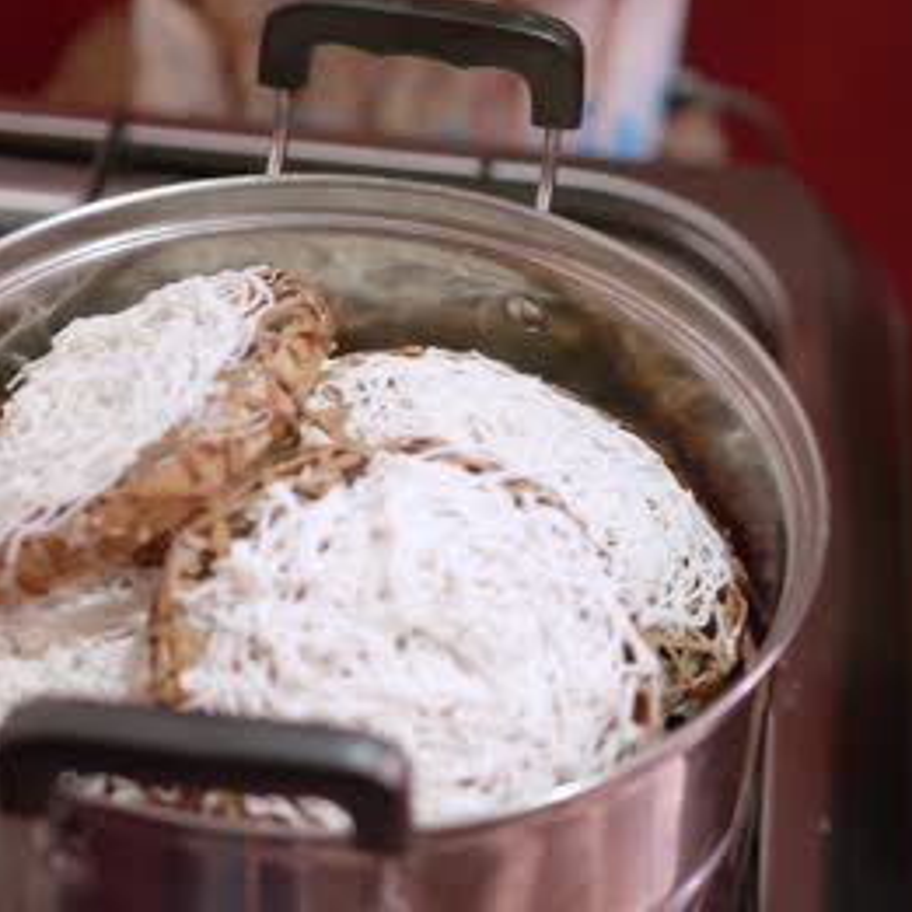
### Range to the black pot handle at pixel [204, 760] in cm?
75.7 cm

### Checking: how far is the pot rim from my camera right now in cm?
78.1 cm

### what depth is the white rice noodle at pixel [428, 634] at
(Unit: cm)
84.1 cm

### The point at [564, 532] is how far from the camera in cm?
88.0 cm

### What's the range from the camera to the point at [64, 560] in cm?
87.3 cm

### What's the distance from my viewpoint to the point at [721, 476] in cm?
96.8 cm

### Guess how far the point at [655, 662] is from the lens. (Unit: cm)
87.4 cm

